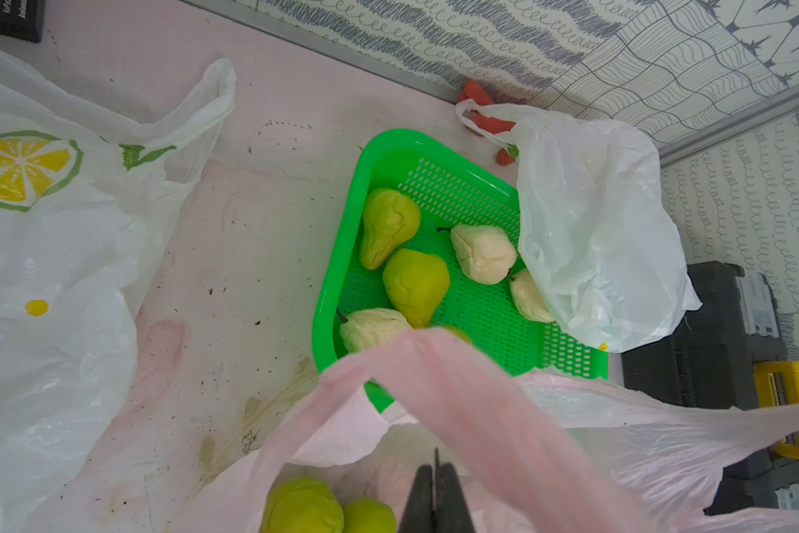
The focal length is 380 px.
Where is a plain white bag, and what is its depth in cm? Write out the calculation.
Position in the image: (595, 235)
Edge pixels: (547, 111), (652, 341)
Size in pixels = √((652 - 547)² + (341 - 111)²) = 253 px
Physical size ≈ 30.4 cm
Distance from the camera = focal length × physical size / size in pixels = 380 × 30.4 / 253 = 45.7 cm
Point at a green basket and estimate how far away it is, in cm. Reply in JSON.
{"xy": [348, 224], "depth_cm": 33.9}
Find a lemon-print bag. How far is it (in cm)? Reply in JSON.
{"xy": [18, 235], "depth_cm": 24.5}
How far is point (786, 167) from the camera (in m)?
0.669
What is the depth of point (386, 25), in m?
0.477
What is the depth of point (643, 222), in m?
0.477
